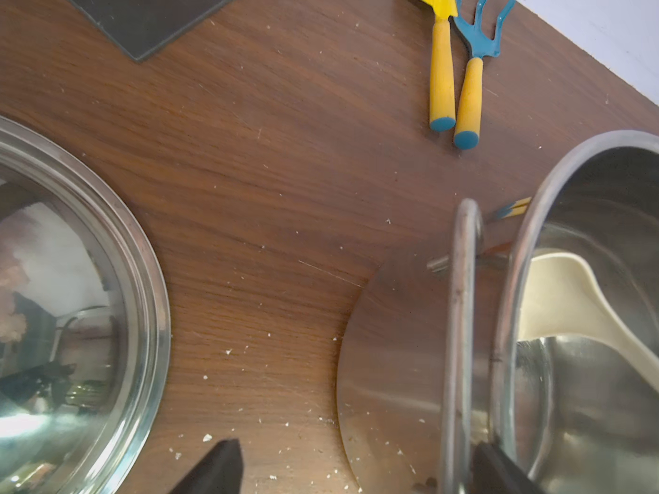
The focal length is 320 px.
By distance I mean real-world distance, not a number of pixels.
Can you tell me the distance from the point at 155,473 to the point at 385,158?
300mm

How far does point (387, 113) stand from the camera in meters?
0.34

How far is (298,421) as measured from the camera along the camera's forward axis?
242 mm

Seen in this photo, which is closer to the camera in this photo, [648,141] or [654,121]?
[648,141]

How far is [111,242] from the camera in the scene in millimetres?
223

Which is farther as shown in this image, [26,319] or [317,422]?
[317,422]

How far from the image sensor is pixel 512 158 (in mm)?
401

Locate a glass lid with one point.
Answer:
(47, 304)

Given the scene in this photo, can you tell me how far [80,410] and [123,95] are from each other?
0.664 ft

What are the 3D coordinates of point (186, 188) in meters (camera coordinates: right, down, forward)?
(-0.106, -0.041, 0.250)

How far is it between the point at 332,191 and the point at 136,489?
0.795 ft

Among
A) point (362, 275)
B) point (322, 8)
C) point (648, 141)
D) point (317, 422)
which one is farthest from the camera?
point (322, 8)

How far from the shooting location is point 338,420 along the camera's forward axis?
0.25m

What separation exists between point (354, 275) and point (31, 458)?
23.0cm

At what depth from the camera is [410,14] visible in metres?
0.39

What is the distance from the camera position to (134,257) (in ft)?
0.74

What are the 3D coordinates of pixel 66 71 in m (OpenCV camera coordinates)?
(-0.182, -0.115, 0.240)

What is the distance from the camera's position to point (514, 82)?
1.417ft
